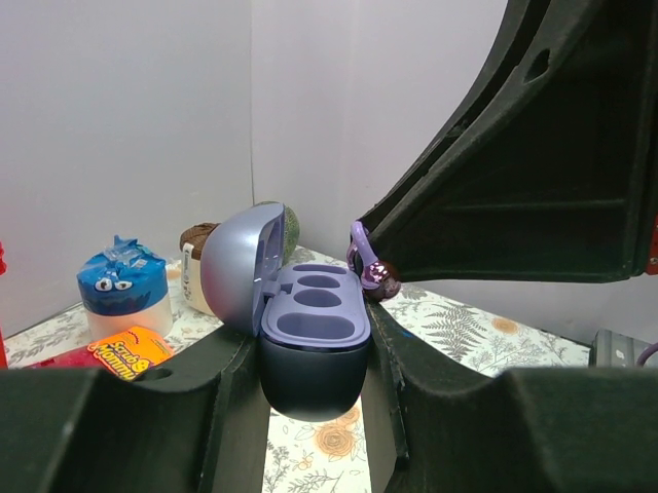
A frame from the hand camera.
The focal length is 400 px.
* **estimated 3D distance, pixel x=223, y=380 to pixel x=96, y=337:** 0.576 metres.
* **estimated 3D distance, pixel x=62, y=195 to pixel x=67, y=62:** 0.194 metres.
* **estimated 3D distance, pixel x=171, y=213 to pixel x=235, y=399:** 0.771 metres.
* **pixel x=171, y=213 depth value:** 0.791 metres.
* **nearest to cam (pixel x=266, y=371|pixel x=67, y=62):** Pixel x=266, y=371.
